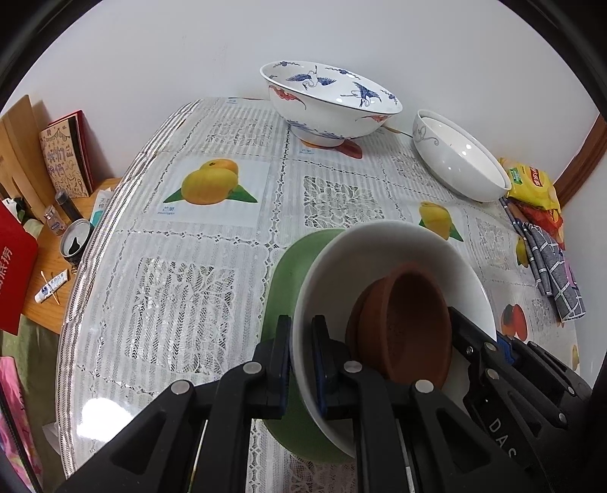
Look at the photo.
i need the depth for pixel x=338, y=395
(Unit: m) Round it.
0.07 m
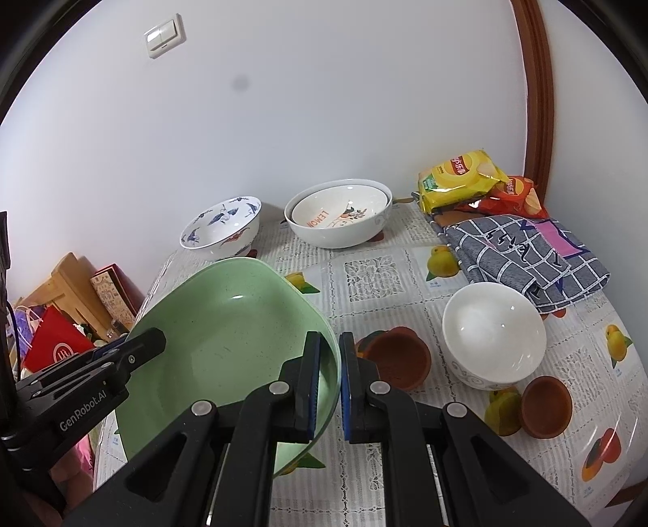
i need the depth for pixel x=329, y=133
(Unit: m) Round it.
0.45 m
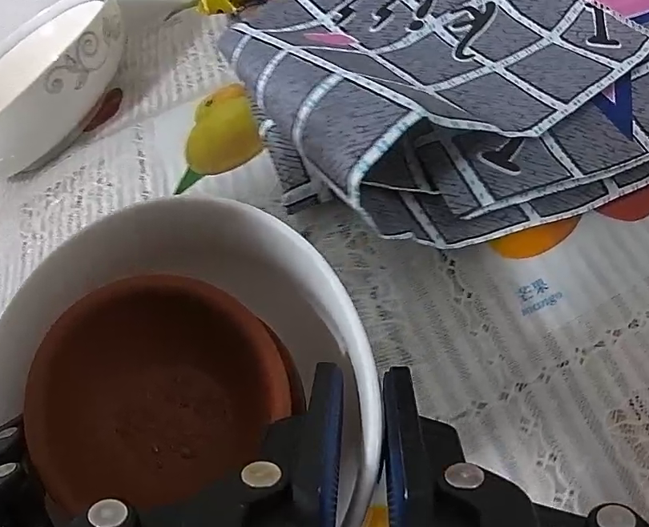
i need the depth for pixel x=0, y=142
(Unit: m) Round it.
0.27 m
